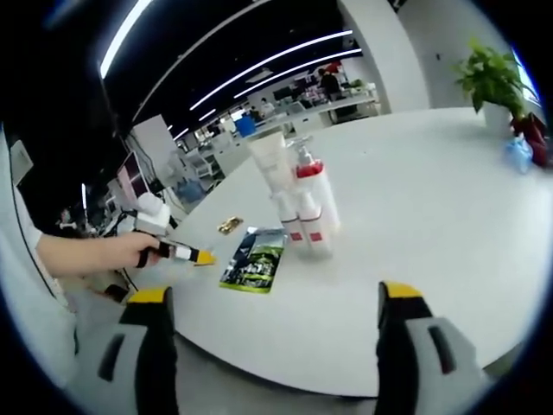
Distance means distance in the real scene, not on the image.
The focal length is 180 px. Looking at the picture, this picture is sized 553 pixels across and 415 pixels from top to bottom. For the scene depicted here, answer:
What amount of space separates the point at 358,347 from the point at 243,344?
0.145 m

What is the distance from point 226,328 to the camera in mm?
217

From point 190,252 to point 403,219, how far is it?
1.282 feet

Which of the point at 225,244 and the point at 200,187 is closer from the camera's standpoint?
the point at 225,244

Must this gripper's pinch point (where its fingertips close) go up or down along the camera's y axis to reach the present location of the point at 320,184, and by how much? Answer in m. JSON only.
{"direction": "up", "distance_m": 0.085}

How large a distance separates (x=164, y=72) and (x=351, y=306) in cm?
383.3

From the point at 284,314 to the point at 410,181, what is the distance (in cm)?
35.6

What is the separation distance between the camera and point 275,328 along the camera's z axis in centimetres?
19.5

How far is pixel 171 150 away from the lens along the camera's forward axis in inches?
159.30

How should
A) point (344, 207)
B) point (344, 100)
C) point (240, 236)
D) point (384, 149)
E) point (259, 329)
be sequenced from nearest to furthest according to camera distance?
1. point (259, 329)
2. point (344, 207)
3. point (240, 236)
4. point (384, 149)
5. point (344, 100)

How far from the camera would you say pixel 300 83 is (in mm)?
4122

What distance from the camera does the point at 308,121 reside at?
2.194 meters

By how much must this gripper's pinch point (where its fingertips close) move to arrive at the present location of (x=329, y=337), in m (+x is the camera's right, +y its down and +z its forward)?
(0.051, 0.093, 0.030)

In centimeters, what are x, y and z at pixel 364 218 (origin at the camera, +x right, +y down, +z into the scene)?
(15.8, 2.2, 29.3)

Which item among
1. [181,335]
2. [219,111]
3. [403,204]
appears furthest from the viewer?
[219,111]

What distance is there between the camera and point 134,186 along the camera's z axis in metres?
0.637

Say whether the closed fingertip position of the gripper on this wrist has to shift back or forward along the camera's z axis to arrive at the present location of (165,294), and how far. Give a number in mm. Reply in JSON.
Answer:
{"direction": "back", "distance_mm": 47}

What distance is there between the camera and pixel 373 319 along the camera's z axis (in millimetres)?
151

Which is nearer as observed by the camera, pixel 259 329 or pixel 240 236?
pixel 259 329

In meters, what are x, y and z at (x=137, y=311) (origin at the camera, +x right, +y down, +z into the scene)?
(-0.070, 0.054, 0.060)

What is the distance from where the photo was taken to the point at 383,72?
1.591 m

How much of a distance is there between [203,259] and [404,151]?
0.594 meters

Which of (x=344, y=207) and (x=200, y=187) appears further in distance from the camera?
(x=200, y=187)

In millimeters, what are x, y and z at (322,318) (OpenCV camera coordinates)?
(58, 136, 183)

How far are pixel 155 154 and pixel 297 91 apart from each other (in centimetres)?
412.9

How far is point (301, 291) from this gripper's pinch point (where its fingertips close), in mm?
123

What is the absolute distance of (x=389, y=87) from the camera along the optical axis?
1700 mm
